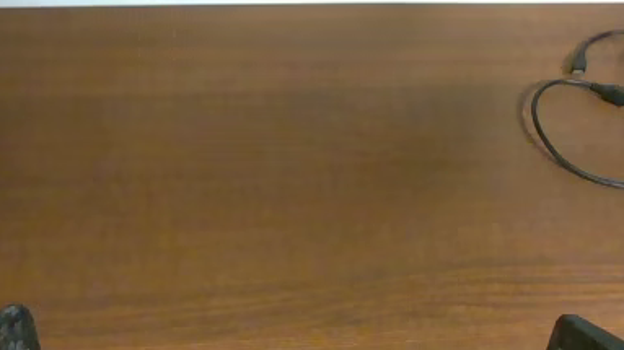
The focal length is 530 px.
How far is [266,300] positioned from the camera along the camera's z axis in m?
0.475

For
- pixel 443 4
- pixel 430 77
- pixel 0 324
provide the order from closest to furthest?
pixel 0 324, pixel 430 77, pixel 443 4

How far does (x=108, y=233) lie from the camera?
19.47 inches

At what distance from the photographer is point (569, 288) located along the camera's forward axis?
19.96 inches

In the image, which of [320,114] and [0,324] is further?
[320,114]

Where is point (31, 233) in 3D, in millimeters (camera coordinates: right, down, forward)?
(-260, 54, 488)

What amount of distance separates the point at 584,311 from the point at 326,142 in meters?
0.296

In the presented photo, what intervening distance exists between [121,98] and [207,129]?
10.6cm

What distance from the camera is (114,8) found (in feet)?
2.145

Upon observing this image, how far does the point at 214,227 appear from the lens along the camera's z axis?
50.8 centimetres

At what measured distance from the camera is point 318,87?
61.4cm

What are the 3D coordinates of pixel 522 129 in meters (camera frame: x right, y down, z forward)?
(0.240, -0.053, 0.607)

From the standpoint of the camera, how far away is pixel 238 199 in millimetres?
527

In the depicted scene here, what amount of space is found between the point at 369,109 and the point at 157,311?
311 millimetres

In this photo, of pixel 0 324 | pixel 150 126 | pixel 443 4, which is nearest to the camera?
pixel 0 324

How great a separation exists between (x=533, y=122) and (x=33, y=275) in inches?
21.47

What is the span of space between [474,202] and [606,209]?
14.2 cm

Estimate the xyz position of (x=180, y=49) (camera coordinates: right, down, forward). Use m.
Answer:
(-0.159, -0.151, 0.626)

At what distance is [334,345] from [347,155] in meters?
0.199

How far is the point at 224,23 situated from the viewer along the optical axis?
2.155 ft

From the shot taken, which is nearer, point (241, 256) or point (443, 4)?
point (241, 256)

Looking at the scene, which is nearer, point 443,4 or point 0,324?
point 0,324

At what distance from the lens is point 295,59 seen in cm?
63.5
